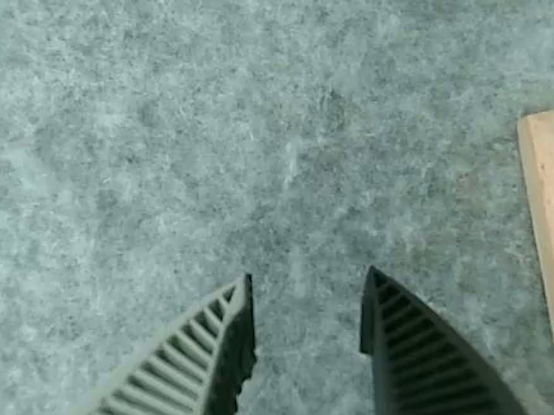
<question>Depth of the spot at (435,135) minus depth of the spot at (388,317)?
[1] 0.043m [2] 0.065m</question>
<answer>1</answer>
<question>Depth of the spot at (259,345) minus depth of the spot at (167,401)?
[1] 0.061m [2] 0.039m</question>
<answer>1</answer>
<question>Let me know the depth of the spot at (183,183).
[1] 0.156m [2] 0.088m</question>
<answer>1</answer>
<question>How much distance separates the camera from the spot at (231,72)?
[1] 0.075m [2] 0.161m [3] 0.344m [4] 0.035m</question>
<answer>2</answer>
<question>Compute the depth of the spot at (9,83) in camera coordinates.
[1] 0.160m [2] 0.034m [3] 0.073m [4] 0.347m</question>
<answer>1</answer>
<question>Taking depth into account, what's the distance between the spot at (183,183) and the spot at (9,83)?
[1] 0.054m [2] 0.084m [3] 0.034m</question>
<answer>1</answer>
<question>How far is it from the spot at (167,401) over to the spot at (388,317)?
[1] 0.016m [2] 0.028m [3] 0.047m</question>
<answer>3</answer>
